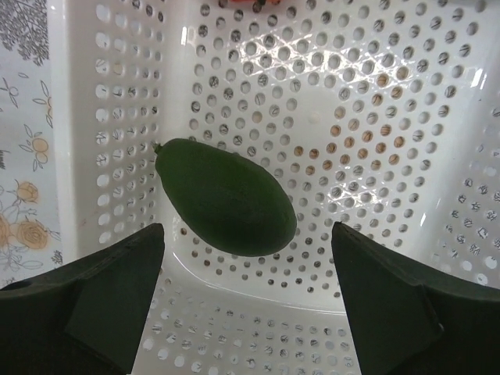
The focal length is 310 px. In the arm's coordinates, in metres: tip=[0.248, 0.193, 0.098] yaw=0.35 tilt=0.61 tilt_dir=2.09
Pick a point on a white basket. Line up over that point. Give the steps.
White basket: pixel (363, 101)
Spot straight below the gripper: (254, 209)
Gap right in the image ≈ 0.065 m
Gap up in the image ≈ 0.061 m
Image right, in the arm's axes = (cos(yaw), sin(yaw)) = (cos(0.35), sin(0.35)) = (0.939, 0.343)
Image up, in the arm's axes = (-sin(yaw), cos(yaw)) = (-0.343, 0.939)
Move = gap right × image right + gap up × image up = 0.065 × (0.939, 0.343) + 0.061 × (-0.343, 0.939) = (0.040, 0.080) m
New position = tip + move = (0.248, 0.193) + (0.040, 0.080) = (0.288, 0.273) m
Distance to move = √(0.040² + 0.080²) = 0.089 m
Lined up before the move (within 0.02 m)? 0.089 ≥ 0.02, so no
